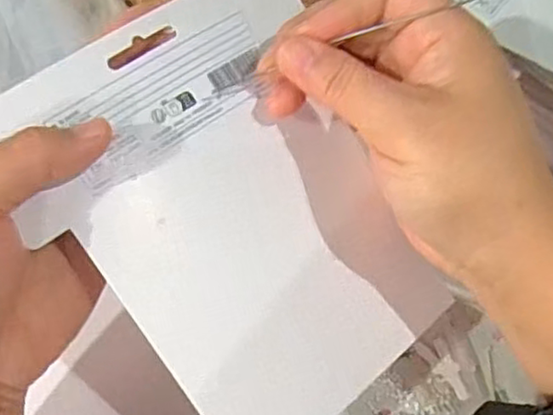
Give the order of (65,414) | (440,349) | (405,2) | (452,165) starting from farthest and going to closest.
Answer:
(440,349) → (65,414) → (405,2) → (452,165)

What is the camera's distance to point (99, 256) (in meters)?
0.244

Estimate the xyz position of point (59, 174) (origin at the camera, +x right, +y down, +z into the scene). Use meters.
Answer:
(-0.076, -0.012, 0.232)

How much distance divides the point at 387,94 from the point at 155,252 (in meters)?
0.104

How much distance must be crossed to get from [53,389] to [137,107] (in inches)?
5.62

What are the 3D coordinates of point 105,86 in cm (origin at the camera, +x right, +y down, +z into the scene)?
(-6.6, -4.7, 25.6)

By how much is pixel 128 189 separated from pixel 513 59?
22.7cm

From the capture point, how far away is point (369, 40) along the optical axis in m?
0.285

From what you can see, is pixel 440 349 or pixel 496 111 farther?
pixel 440 349

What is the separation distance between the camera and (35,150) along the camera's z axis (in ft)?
0.735

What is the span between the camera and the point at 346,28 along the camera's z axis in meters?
0.267

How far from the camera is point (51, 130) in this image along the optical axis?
0.227 m

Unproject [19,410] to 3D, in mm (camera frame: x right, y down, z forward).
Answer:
(-100, 79, 248)

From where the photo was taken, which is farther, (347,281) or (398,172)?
(347,281)

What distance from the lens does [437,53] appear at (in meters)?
0.258

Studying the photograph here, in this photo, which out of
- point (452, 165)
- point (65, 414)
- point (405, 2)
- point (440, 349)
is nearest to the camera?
point (452, 165)

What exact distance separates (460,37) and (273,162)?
3.35 inches

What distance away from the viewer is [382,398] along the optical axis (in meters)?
0.318

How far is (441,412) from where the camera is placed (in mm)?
314

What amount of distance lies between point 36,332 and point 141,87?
103 mm

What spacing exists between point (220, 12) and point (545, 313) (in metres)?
0.174

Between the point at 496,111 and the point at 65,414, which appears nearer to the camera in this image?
the point at 496,111

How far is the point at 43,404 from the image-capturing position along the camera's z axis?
0.982 ft
